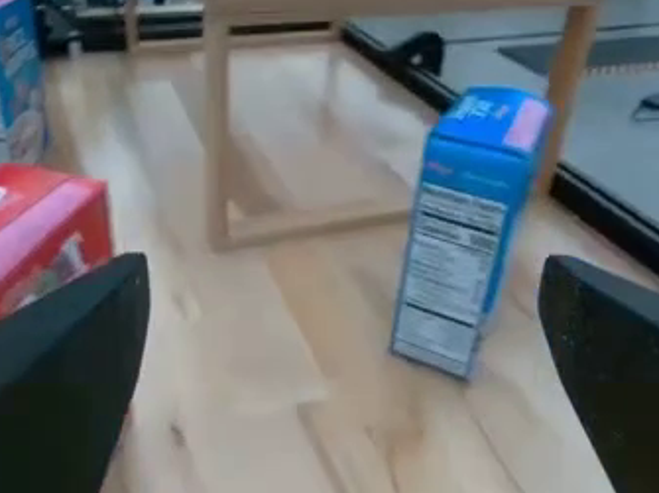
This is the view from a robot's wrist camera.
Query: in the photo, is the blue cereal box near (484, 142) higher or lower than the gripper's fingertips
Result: The blue cereal box near (484, 142) is higher in the photo.
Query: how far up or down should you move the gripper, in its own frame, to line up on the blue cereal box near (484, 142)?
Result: In the gripper frame, the vertical correction needed to align with the blue cereal box near (484, 142) is 2.2 cm down.
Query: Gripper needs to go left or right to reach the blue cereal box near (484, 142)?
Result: To line up with the blue cereal box near (484, 142), the gripper must shift right.
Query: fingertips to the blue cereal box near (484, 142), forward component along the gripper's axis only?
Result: Along where the gripper points, the separation between its tips and the blue cereal box near (484, 142) is 15.4 cm.
